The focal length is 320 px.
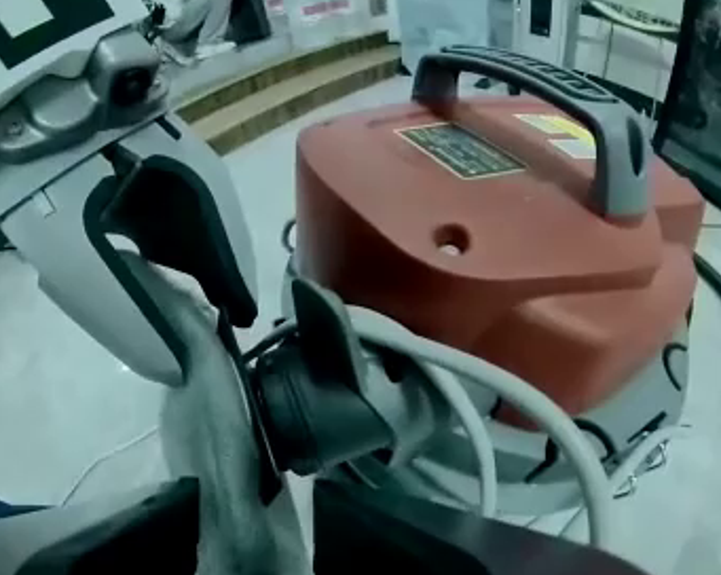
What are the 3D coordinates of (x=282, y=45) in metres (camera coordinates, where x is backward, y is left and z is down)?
(-1.876, 0.410, -1.638)

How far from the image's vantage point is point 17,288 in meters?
0.772

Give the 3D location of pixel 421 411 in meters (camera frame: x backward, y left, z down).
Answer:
(-0.122, -0.025, 0.047)

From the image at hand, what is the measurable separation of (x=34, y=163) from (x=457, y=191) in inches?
6.31

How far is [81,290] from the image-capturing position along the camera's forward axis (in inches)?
3.32

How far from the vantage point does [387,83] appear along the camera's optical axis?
1743mm

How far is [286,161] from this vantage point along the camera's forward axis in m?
1.166

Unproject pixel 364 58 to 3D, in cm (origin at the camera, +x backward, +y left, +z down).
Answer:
(-185.2, -10.4, -142.0)

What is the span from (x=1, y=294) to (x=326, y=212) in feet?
5.051

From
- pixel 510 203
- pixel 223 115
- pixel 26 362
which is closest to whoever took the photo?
pixel 510 203

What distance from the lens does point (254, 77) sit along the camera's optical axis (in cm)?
153.0

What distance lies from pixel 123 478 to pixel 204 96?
1689mm

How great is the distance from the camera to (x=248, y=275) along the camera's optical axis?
0.151m

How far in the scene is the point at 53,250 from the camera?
0.078 m

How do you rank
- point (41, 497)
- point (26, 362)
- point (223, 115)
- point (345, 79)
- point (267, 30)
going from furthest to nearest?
point (267, 30), point (345, 79), point (223, 115), point (26, 362), point (41, 497)

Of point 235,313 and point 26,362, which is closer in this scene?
point 235,313

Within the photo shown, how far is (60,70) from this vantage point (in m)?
0.068

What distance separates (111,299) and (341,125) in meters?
0.152

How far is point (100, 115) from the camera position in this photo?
0.089 m

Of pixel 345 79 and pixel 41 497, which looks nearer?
pixel 41 497

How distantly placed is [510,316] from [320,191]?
0.089 meters

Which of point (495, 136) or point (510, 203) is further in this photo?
point (495, 136)

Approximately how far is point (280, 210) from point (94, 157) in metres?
0.887
